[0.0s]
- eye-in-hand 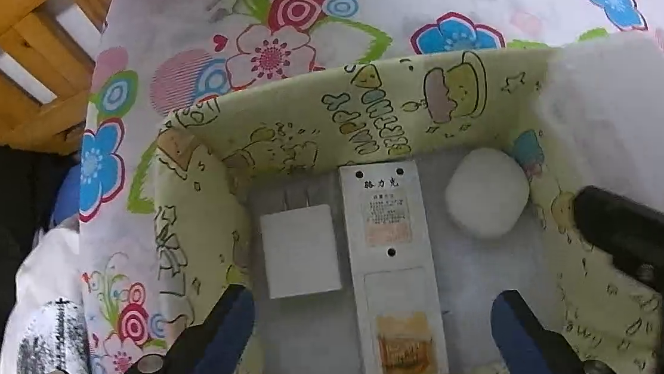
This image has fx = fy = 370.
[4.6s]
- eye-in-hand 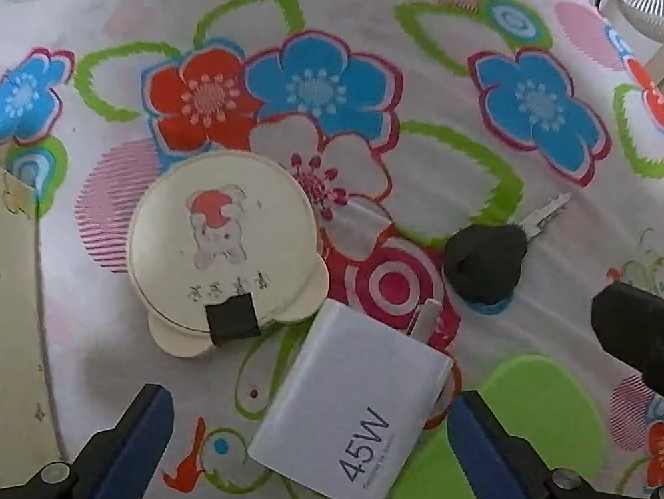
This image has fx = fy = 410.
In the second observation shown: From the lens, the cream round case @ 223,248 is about 149 mm away.
